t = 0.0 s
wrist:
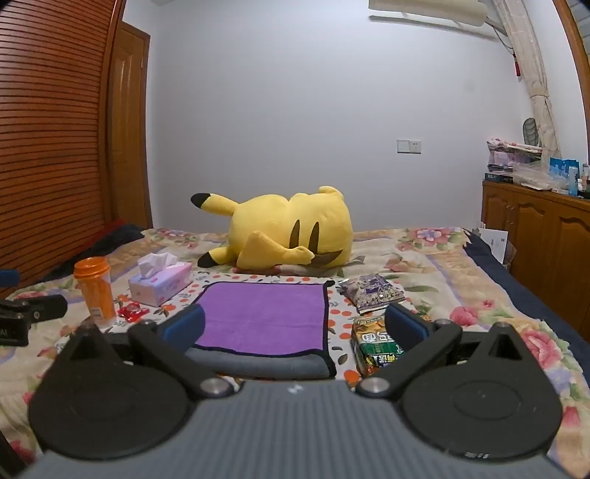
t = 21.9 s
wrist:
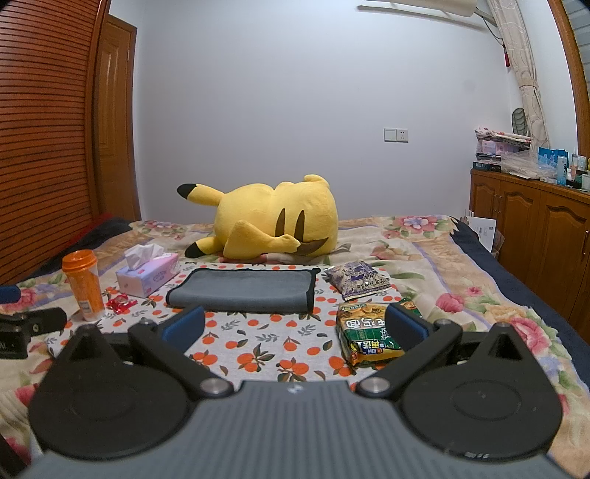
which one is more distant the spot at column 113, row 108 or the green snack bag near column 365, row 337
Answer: spot at column 113, row 108
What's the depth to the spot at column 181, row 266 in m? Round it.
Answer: 0.7
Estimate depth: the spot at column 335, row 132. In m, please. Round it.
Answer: 1.7
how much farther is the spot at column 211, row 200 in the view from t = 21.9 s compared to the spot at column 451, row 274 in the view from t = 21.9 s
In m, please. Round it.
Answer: 0.2
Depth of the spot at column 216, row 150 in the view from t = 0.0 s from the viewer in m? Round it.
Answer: 1.9
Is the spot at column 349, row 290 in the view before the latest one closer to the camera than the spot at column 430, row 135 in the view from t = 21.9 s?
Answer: yes
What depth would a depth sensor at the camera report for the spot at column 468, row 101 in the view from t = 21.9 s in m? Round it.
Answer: 1.5
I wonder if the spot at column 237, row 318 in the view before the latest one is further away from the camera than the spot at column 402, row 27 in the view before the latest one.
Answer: no
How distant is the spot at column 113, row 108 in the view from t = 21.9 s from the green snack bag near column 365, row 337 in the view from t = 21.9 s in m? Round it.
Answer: 2.2
